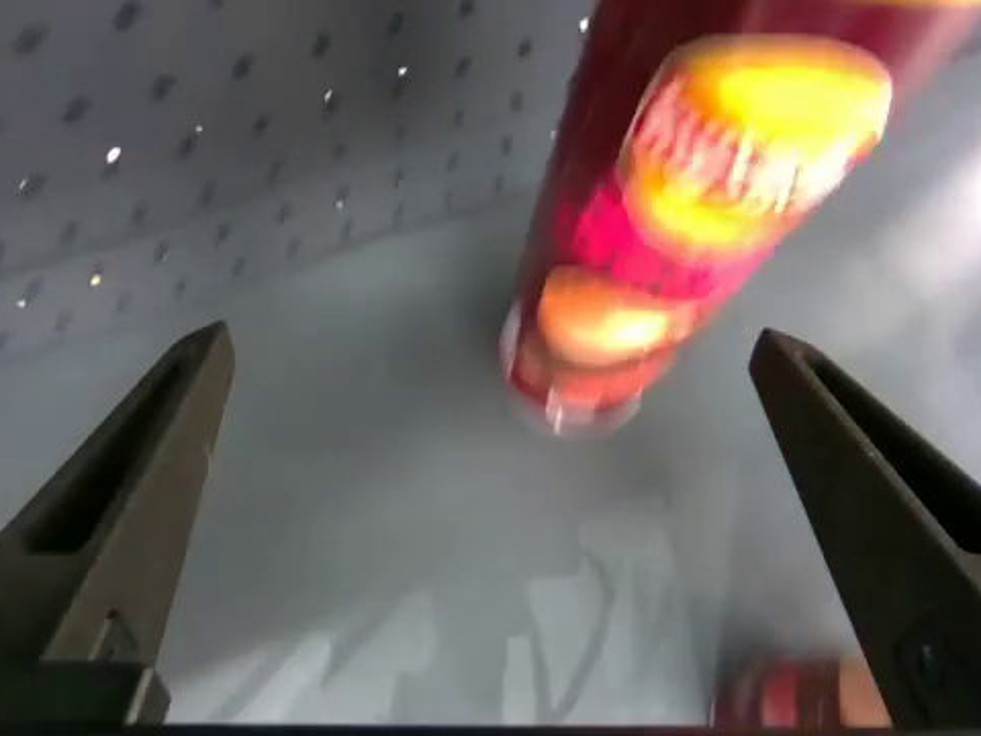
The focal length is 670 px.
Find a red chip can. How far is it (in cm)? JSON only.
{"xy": [736, 93], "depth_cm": 12.1}
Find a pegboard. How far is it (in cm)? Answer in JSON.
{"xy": [82, 162], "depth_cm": 23.1}
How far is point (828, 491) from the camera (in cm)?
10.3
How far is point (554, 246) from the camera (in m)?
0.19
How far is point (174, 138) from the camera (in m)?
0.24
